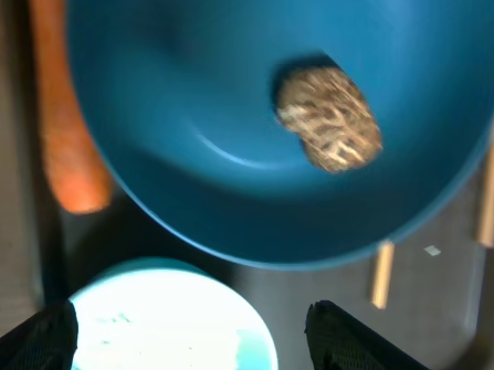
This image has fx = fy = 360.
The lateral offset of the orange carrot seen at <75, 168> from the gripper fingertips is 54 mm left.
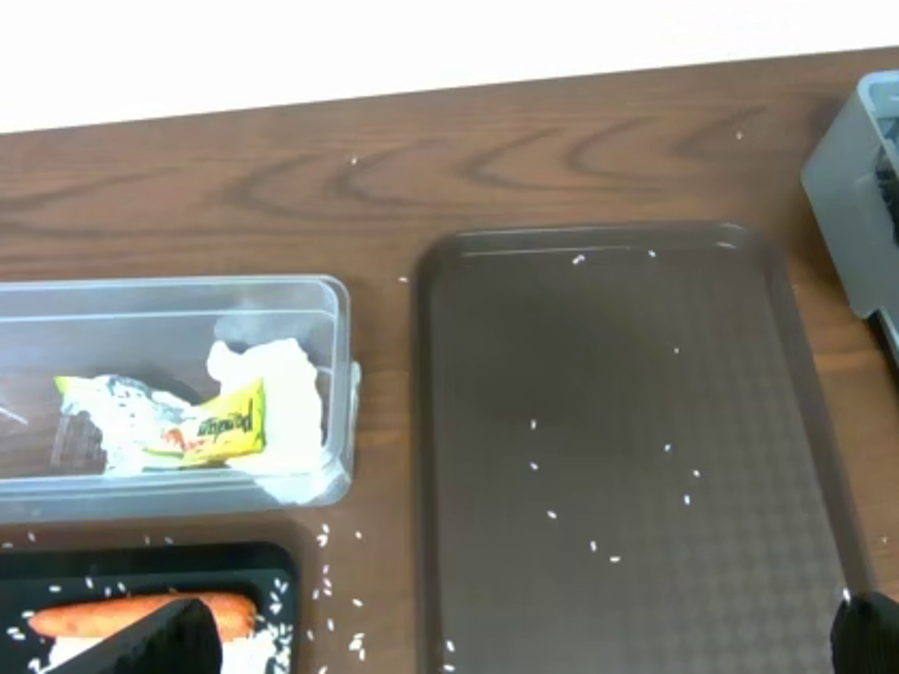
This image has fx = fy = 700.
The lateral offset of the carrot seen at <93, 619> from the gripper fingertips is 265 mm left.
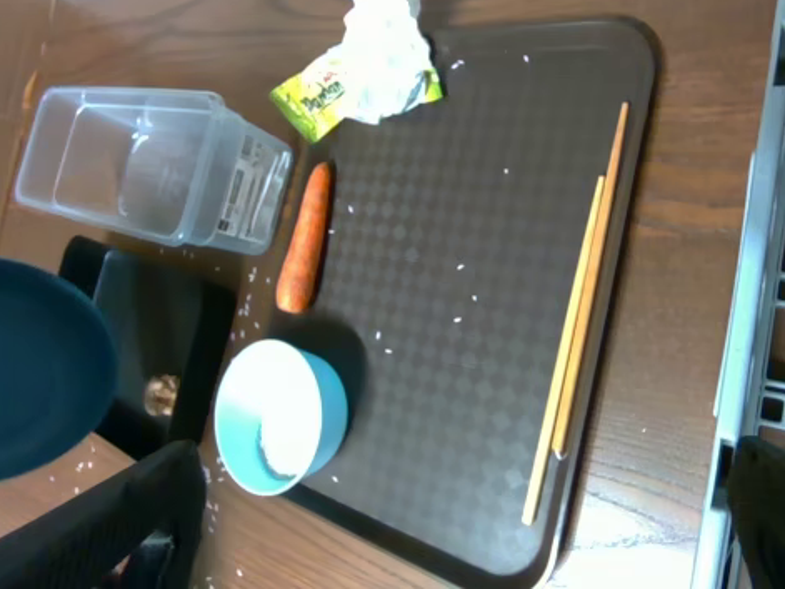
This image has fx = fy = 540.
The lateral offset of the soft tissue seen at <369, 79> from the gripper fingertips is 83 mm left.
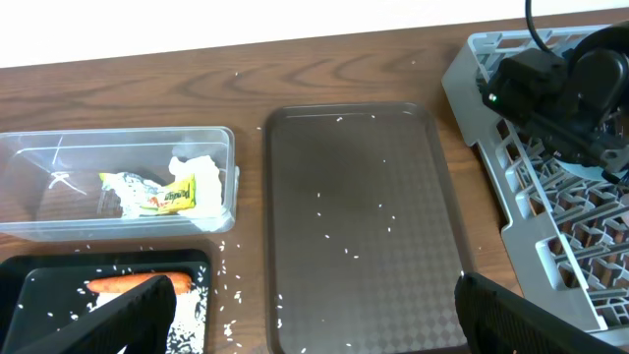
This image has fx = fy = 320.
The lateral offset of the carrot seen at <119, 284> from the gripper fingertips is 261 mm left.
